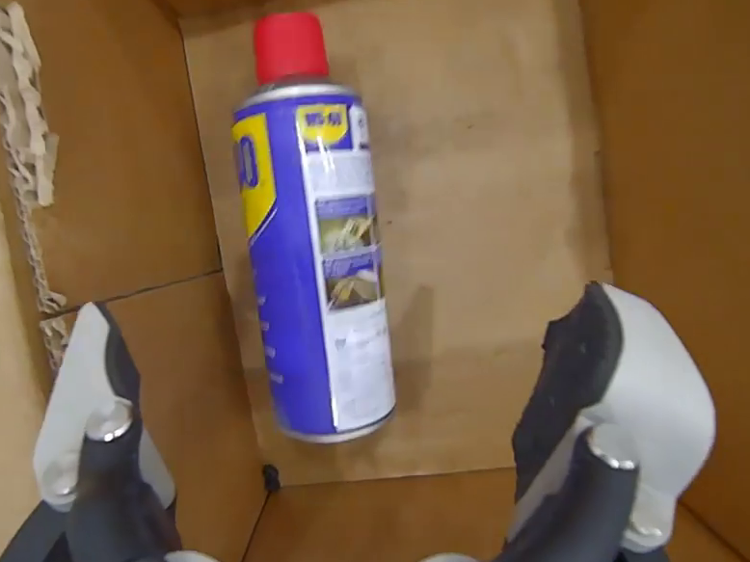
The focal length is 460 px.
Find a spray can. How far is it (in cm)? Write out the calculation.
Position in the image: (300, 134)
Endpoints: (282, 14), (343, 440)
Size in the image = sqrt((343 - 282)^2 + (440 - 14)^2) = 430 px
True size: about 19.2 cm
Depth = focal length * true size / size in the image = 460 * 19.2 / 430 = 20.5 cm
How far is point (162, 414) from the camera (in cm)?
17.8
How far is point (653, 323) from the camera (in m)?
0.086
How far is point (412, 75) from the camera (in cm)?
24.8
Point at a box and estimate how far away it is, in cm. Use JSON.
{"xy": [612, 35], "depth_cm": 20.9}
